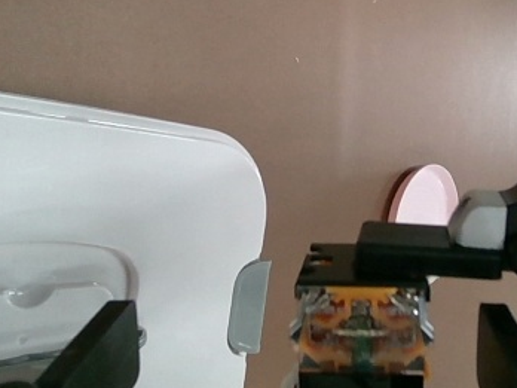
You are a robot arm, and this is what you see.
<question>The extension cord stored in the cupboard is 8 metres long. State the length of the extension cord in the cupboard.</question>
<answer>8 metres</answer>
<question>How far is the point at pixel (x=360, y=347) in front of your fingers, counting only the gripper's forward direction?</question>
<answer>1.7 centimetres</answer>
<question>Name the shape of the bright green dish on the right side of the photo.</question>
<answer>The dish on the right is pink rather than green, and it looks round.</answer>
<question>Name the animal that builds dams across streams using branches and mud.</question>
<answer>The beaver</answer>
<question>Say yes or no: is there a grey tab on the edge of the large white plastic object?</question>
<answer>Yes, there is a grey tab on its right edge.</answer>
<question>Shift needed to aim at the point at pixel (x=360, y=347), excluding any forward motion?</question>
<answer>1.6 centimetres right; 1.2 centimetres down</answer>
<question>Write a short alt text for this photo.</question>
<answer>A white plastic lid or container and a few smaller objects on a brown surface, seen between dark gripper fingers.</answer>
